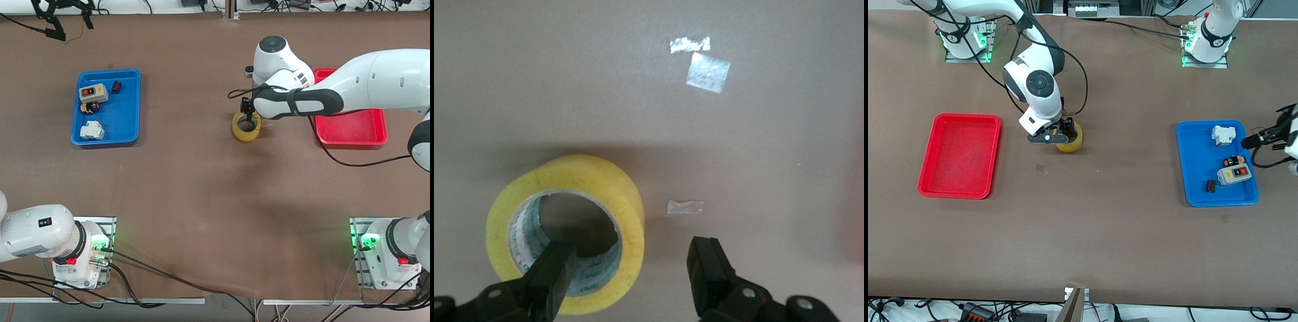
Hey, which is nearer the camera, the yellow tape roll at (629,201) or pixel (552,224)? Answer in a sentence.
=> Looking at the yellow tape roll at (629,201) and pixel (552,224), the camera sits closer to the yellow tape roll at (629,201).
Camera distance of pixel (473,114)? In cm, please. Tell me briefly.
=> The camera sees pixel (473,114) at a depth of 20.3cm.
Depth check: is pixel (524,207) in front of pixel (649,194) from the camera's point of view? Yes or no?
=> yes
Who's closer to the camera, pixel (581,259) or pixel (604,174)? Answer in a sentence.
=> In this photo, of pixel (581,259) and pixel (604,174), the one closer to the camera is pixel (604,174).
need distance pixel (604,174) to pixel (729,23)
In cm, please. Answer in a sentence.
=> The segment joining pixel (604,174) and pixel (729,23) has a length of 14.6cm.
Checking: how far is pixel (729,23) from my camera right now? In cm, please. Tell me briefly.
=> In camera coordinates, pixel (729,23) has a depth of 19.5cm.
